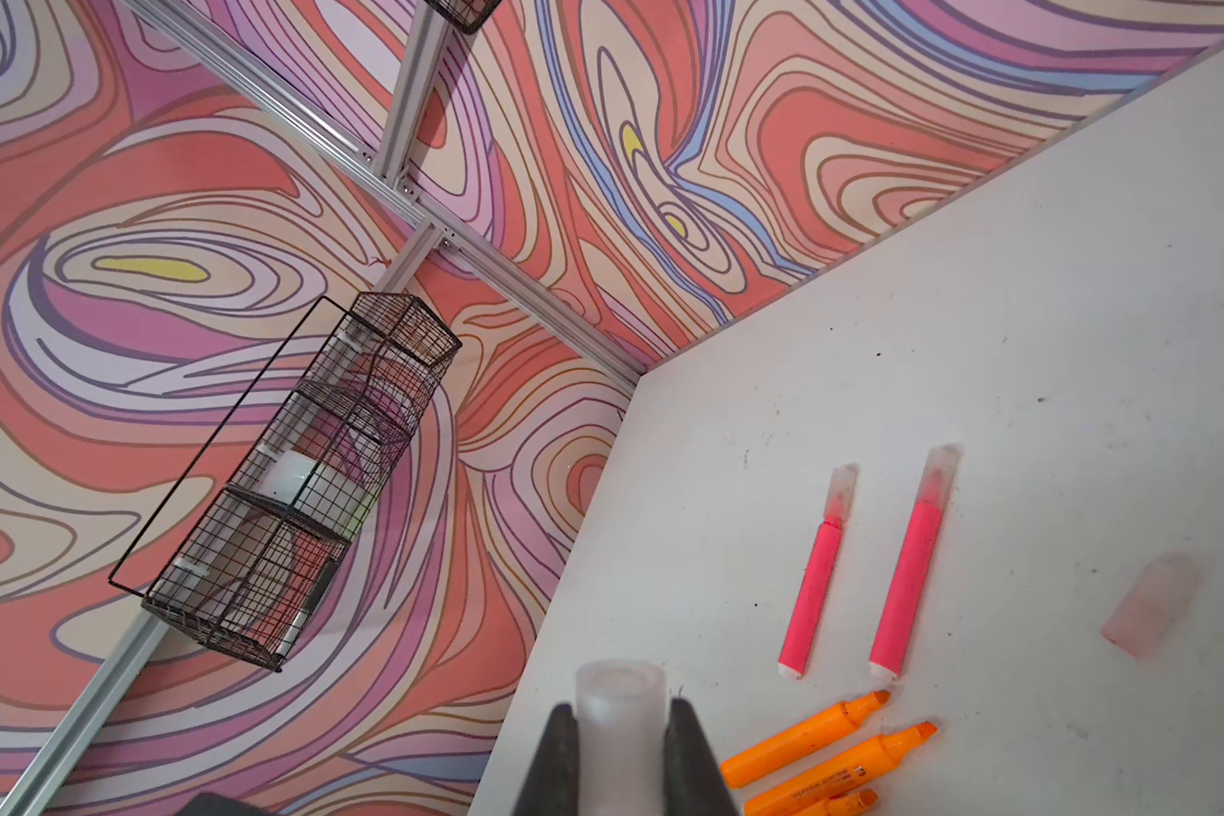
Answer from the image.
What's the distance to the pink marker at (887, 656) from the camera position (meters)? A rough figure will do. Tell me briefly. The depth is 0.30 metres.
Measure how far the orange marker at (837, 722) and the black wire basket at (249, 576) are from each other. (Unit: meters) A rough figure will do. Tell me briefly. ~0.59 metres
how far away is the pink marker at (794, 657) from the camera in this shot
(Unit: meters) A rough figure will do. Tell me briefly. Maybe 0.35 metres.
